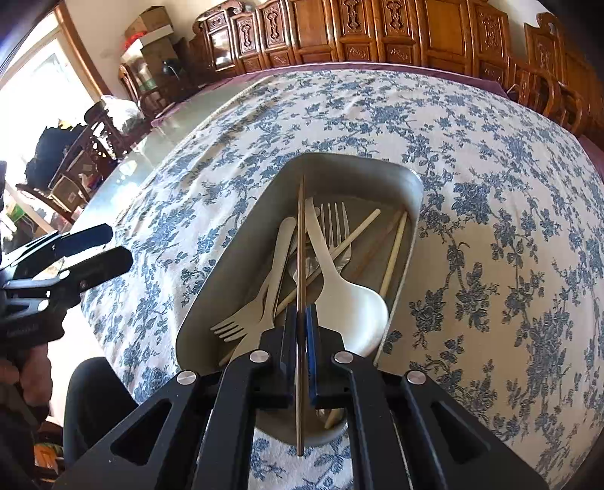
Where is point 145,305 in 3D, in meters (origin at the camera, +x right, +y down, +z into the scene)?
(-0.183, 0.061, 0.227)

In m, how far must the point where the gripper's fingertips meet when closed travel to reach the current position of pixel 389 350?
0.075

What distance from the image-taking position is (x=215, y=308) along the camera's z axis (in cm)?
16.3

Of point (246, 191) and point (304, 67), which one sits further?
point (304, 67)

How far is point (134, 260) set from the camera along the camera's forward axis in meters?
0.271

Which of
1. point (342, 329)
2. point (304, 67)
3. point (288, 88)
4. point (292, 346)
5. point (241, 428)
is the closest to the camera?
point (241, 428)

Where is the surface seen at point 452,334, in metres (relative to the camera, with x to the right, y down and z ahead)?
(0.115, 0.061, 0.141)

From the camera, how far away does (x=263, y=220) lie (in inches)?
7.56

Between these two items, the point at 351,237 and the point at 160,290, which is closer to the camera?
the point at 351,237

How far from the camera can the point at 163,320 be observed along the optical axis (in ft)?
0.690

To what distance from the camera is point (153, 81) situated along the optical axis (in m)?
1.112

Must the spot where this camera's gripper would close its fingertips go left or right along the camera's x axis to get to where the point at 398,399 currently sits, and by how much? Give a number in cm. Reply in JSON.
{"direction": "right", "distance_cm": 3.2}

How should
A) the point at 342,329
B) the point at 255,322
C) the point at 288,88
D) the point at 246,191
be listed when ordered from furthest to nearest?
1. the point at 288,88
2. the point at 246,191
3. the point at 255,322
4. the point at 342,329

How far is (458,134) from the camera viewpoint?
0.253 m

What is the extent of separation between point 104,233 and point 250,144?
26.6cm

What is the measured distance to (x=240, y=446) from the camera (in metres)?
0.040

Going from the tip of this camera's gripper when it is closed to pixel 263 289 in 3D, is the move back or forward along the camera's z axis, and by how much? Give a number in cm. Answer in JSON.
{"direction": "forward", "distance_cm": 6.5}

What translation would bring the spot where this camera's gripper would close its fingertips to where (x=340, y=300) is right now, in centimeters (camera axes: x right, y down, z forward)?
(2.6, -0.5, 2.5)

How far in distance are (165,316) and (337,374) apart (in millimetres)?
212

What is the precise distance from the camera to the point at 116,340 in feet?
0.691

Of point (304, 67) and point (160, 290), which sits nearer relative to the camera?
point (160, 290)

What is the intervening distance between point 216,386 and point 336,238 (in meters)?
0.157

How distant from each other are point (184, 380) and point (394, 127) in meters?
0.361

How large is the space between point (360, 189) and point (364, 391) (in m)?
0.186

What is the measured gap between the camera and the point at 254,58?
42.69 inches

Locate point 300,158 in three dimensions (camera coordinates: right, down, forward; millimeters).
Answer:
(0, -88, 202)

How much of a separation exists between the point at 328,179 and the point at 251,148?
185mm
